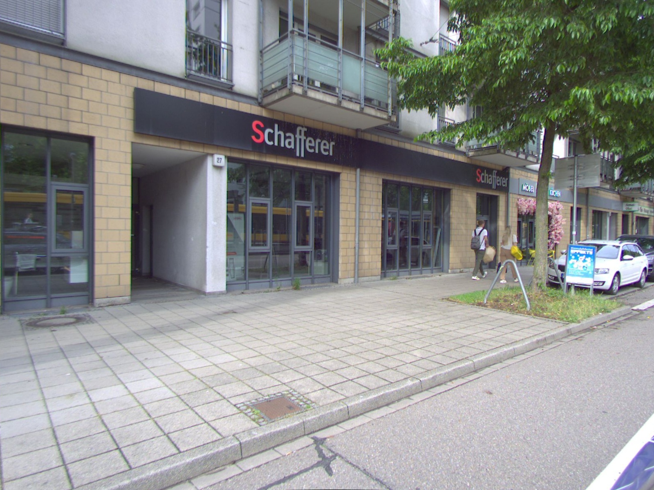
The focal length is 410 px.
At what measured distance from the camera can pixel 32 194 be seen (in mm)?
9289

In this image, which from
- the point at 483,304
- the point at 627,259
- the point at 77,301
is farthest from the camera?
the point at 627,259

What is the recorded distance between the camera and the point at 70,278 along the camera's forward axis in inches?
299

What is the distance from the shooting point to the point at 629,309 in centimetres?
866

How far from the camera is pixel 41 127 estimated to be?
6.84 metres

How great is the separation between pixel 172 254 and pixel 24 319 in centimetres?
435

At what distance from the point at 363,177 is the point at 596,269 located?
699 cm

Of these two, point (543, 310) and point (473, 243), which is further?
point (473, 243)

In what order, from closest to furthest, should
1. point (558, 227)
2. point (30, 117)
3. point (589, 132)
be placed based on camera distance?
point (30, 117) < point (589, 132) < point (558, 227)

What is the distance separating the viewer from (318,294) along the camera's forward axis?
9222mm

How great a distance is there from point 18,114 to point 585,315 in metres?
10.3

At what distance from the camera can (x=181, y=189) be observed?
9984 millimetres

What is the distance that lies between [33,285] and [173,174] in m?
4.18

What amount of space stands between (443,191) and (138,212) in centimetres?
1036

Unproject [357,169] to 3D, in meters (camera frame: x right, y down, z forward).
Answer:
(0.85, -2.03, 11.29)

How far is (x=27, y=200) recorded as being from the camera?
30.3 feet

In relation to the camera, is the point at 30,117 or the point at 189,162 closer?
the point at 30,117

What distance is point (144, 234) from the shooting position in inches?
500

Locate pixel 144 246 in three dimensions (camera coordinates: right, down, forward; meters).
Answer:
(-5.64, 0.05, 12.71)

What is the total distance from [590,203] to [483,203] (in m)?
10.7

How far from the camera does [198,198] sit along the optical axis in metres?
9.12

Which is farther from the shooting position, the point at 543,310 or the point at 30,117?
the point at 543,310

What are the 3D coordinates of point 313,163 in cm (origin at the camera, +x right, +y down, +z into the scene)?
(-34, -203, 1042)
